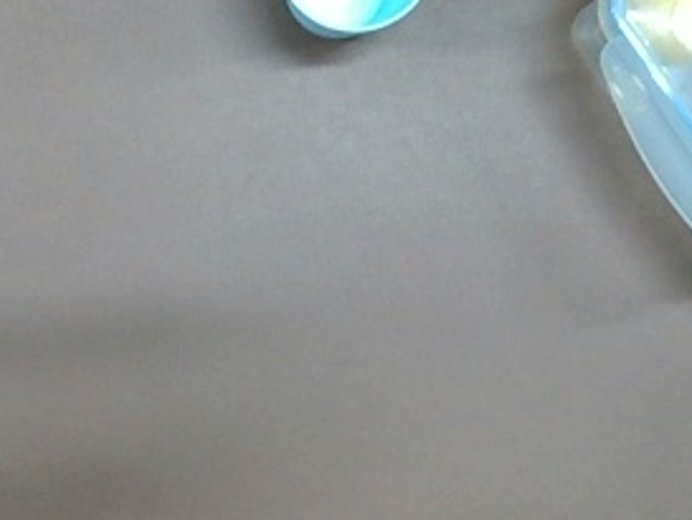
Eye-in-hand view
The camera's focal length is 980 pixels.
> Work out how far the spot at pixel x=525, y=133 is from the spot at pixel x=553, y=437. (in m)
0.176 m
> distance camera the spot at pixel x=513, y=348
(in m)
Maybe 0.581 m.
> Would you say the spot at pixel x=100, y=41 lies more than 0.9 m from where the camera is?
No.
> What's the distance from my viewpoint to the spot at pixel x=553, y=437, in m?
0.587 m.
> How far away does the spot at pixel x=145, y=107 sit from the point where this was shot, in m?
Depth: 0.549 m.
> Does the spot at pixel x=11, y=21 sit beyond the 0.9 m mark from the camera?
No.
